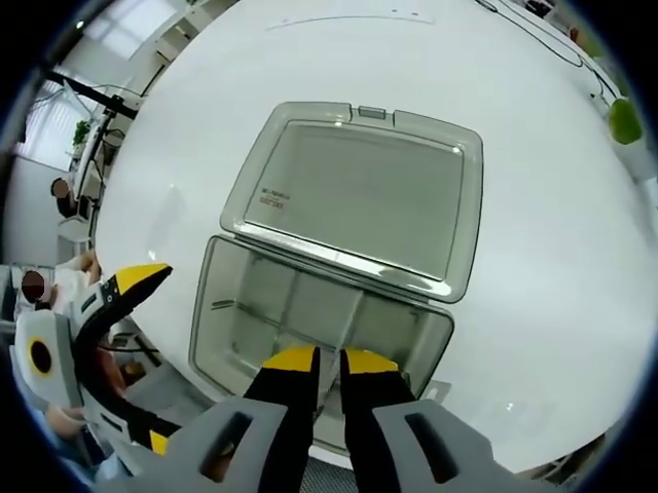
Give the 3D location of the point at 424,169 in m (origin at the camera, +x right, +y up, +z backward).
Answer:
(0.062, 0.054, -0.127)

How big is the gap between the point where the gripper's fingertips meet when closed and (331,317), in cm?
3.4

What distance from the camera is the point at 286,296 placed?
0.552ft

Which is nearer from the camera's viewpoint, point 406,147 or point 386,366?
point 386,366

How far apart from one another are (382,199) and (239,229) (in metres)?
0.099

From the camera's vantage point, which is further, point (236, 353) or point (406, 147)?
point (236, 353)

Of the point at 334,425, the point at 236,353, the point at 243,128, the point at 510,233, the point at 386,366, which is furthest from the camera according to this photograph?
the point at 243,128

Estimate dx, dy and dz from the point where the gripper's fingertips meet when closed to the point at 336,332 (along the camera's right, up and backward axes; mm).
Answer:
(1, 1, -30)

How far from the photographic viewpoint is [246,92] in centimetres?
20.9

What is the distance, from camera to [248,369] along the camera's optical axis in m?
0.173

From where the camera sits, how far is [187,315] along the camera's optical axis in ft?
0.653

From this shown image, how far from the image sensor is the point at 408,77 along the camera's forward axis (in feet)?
0.514

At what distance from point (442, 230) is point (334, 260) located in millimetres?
68

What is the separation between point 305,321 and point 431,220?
116mm

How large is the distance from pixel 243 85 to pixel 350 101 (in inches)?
6.50

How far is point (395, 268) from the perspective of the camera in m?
0.119

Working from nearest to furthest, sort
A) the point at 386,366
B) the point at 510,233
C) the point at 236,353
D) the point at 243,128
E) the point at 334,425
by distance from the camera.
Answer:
the point at 386,366 → the point at 510,233 → the point at 334,425 → the point at 236,353 → the point at 243,128

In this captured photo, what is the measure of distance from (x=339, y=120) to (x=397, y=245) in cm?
10.2

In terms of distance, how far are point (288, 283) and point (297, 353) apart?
0.077 m

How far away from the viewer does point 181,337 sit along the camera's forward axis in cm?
20.1

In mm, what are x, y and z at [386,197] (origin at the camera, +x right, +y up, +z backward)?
(36, 34, -131)

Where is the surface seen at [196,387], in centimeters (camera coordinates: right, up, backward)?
(-16.6, -17.0, -19.4)

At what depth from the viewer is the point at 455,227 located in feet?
0.376

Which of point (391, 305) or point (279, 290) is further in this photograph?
point (279, 290)

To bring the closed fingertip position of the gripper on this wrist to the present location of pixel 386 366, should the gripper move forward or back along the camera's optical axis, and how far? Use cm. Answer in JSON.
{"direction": "back", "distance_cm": 3.8}

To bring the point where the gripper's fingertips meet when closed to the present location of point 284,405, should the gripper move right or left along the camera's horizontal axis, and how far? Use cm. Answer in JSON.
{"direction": "left", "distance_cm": 1.9}

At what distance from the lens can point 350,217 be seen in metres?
0.135
